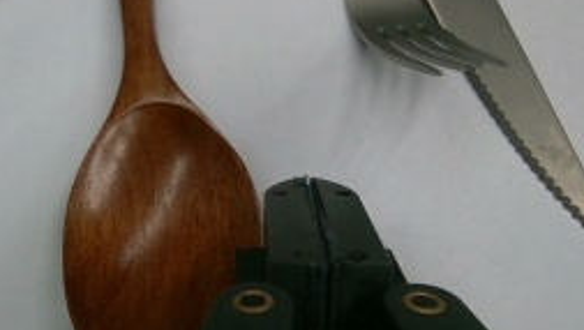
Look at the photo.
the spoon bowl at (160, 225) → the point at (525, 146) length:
0.095 meters
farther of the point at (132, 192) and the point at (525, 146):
The point at (525, 146)
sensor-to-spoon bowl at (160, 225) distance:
0.092 meters
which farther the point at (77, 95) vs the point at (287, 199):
The point at (77, 95)
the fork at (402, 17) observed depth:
0.148 meters
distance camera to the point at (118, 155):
0.096 meters
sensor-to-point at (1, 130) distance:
0.123 meters
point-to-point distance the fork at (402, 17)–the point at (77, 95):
0.094 meters
